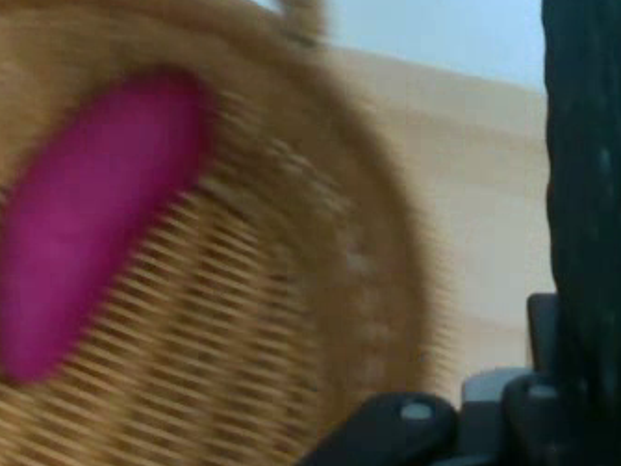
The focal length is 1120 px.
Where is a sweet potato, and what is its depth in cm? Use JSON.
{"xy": [91, 210], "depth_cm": 36.0}
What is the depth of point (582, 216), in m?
0.144
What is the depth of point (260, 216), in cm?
39.5
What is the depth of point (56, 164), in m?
0.366
